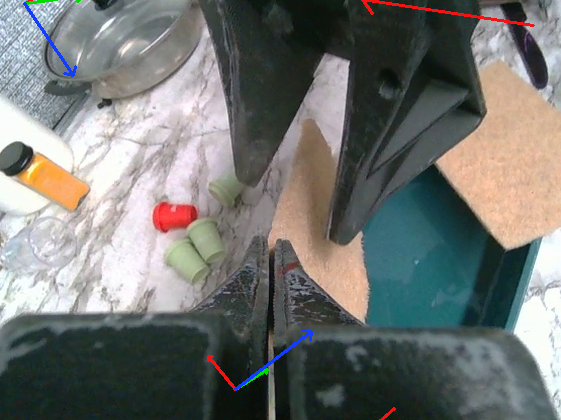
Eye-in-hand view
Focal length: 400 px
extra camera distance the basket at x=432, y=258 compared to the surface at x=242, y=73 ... 19.1 cm.
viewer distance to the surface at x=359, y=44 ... 11.3 cm.
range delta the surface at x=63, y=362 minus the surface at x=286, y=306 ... -5.4 cm.
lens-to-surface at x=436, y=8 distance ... 10.8 cm.
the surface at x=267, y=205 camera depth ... 44.2 cm.
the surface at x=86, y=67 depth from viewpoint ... 64.3 cm.
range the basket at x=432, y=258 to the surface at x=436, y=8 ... 28.5 cm.
